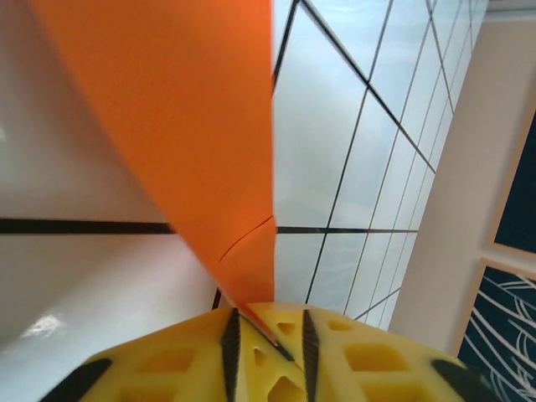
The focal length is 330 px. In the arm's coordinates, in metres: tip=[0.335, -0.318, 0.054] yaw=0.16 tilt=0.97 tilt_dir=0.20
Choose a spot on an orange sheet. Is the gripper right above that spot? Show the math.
Orange sheet: pixel (172, 74)
Going straight down, the gripper lands at: (168, 270)
Gap right in the picture ≈ 0.006 m
Gap up in the picture ≈ 0.065 m
Picture right, in the arm's axes = (cos(yaw), sin(yaw)) = (cos(0.16), sin(0.16)) = (0.987, 0.159)
Picture up, in the arm's axes = (-sin(yaw), cos(yaw)) = (-0.159, 0.987)
Move = gap right × picture right + gap up × picture up = 0.006 × (0.987, 0.159) + 0.065 × (-0.159, 0.987) = (-0.004, 0.065) m
Target = tip + move = (0.335, -0.318) + (-0.004, 0.065) = (0.331, -0.253) m
Distance to move = √((-0.004)² + 0.065²) = 0.065 m
Lined up (within 0.02 m)? 0.065 ≥ 0.02, so no
